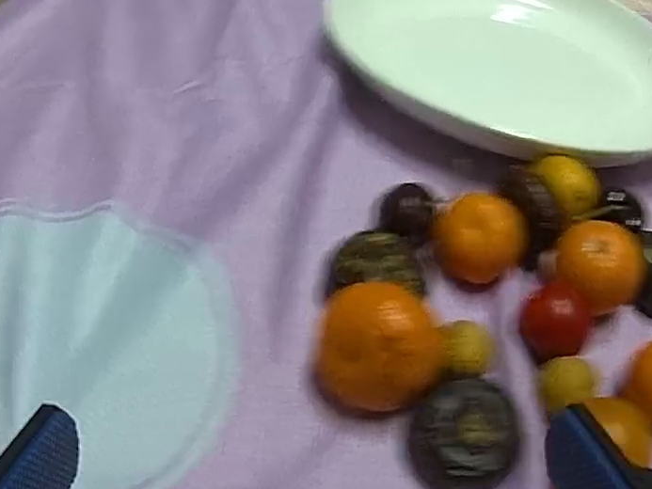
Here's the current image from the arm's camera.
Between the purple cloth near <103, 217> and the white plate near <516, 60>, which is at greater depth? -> The white plate
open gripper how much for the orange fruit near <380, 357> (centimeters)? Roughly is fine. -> 4 cm
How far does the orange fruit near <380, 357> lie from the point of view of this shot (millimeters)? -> 181 mm
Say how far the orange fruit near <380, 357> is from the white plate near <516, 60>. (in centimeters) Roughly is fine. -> 27 cm
